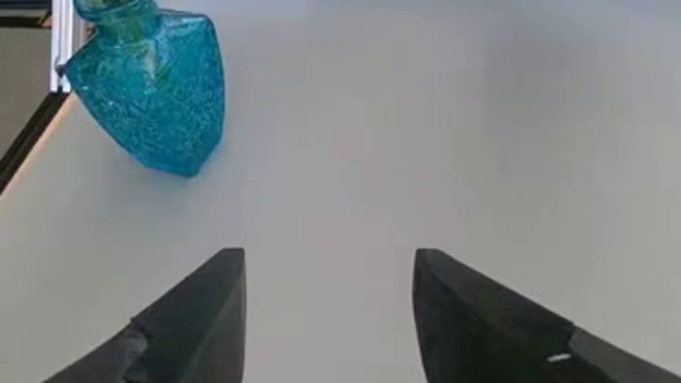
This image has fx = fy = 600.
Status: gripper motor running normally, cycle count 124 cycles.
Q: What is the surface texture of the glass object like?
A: Its surface has a fine, crackled-looking texture.
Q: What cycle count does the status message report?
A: 124 cycles
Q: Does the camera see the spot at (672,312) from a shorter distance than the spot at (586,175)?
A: Yep.
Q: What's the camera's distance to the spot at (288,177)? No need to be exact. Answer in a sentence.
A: The spot at (288,177) lies at roughly 37 cm from the camera.
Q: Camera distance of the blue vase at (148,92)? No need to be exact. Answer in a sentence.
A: The photo places the blue vase at (148,92) at a depth of 31 cm.
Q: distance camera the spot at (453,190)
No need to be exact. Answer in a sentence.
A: Seen from the camera, the spot at (453,190) lies at a depth of 35 cm.
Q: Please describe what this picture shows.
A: The picture shows a blue, translucent vessel near the upper left of a plain pale surface, with dark gripper fingers at the bottom edge.
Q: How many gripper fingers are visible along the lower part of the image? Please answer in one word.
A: Two
